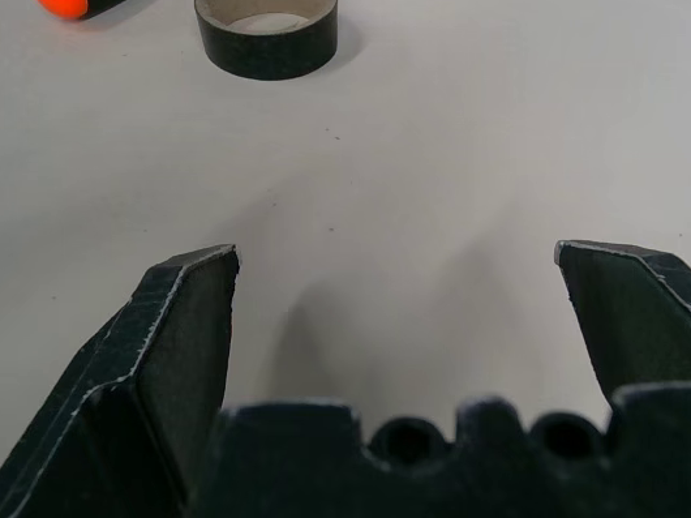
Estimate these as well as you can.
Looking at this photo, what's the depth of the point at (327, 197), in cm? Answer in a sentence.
The range from the camera to the point at (327, 197) is 15 cm.
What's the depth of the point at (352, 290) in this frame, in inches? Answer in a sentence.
In camera coordinates, the point at (352, 290) has a depth of 5 in.
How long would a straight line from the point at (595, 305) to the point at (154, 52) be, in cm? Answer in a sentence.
The direct distance between the point at (595, 305) and the point at (154, 52) works out to 18 cm.
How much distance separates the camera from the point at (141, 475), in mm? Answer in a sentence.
The camera sees the point at (141, 475) at a depth of 64 mm.
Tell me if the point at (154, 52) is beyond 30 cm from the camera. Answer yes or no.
No
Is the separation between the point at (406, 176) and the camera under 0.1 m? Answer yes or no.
No
